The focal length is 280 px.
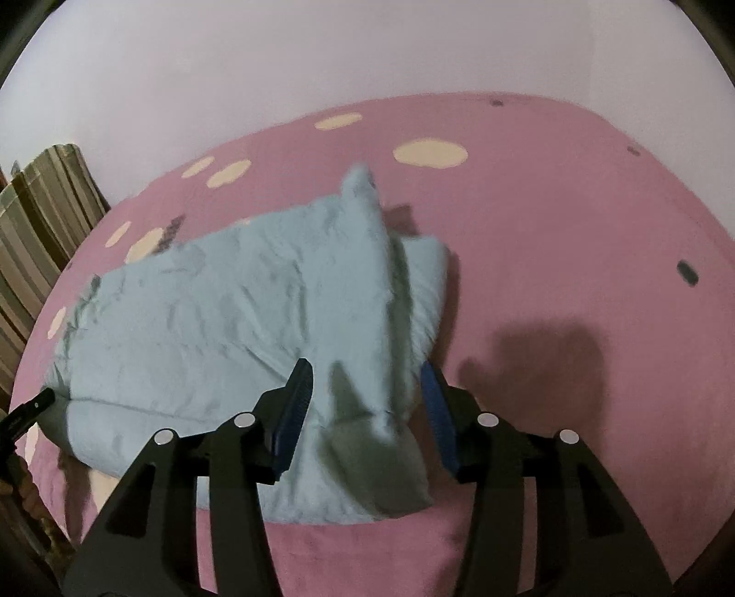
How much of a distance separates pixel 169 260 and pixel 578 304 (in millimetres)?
399

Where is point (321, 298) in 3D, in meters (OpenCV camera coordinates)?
(-0.030, -0.001, 0.189)

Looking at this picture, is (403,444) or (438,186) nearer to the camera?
(403,444)

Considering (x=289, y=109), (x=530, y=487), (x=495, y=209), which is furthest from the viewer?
(x=289, y=109)

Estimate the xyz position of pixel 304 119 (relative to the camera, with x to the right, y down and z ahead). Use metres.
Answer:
(-0.166, -0.479, 0.633)

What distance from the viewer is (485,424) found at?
69mm

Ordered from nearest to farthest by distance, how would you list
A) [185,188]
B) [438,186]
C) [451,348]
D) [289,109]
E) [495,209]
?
[451,348] → [495,209] → [438,186] → [185,188] → [289,109]

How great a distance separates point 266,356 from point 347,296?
70mm

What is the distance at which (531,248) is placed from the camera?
0.742ft

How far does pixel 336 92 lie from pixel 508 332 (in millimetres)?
759

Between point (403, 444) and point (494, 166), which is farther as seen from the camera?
point (494, 166)

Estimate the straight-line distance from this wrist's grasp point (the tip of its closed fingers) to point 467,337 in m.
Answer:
0.090

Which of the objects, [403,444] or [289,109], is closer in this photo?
[403,444]

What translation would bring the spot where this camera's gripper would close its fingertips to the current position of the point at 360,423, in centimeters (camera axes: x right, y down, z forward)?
(-0.4, 2.4, 0.1)

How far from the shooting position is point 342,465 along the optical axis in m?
0.123

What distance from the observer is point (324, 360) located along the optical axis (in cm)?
16.2

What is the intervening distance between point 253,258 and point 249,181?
0.946 ft

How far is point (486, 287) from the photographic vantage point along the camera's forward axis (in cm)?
21.1

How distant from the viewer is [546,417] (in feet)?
0.459

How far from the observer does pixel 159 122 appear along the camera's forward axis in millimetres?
609

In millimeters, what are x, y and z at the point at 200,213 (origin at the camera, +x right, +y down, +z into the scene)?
(-288, -150, 417)

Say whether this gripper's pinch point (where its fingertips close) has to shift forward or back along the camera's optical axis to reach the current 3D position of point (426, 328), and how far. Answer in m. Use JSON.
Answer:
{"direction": "forward", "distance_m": 0.033}

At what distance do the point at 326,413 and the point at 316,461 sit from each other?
26 mm

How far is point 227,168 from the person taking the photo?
20.64 inches

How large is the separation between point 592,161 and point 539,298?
1.150 feet

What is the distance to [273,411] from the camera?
78 mm

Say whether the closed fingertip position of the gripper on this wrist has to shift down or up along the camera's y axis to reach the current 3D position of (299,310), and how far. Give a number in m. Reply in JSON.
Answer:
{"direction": "up", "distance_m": 0.029}
